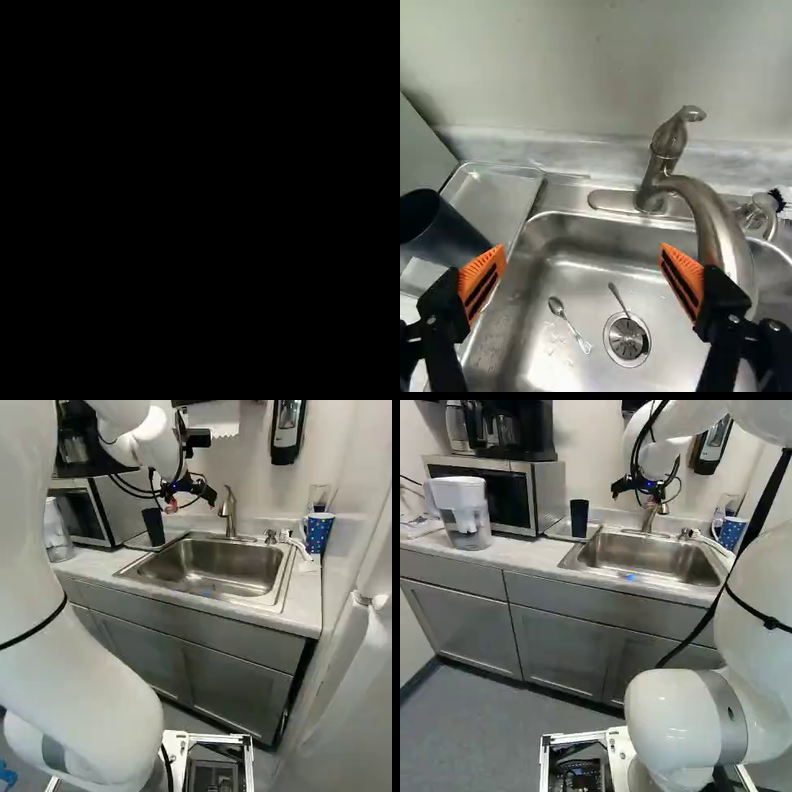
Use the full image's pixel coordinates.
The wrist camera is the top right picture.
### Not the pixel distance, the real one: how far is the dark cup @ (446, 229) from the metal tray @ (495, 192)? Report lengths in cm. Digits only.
22.5

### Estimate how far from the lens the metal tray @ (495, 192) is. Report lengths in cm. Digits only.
46.3

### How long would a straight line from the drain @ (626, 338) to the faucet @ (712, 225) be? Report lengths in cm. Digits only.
43.9

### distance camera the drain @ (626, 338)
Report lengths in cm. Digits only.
47.5

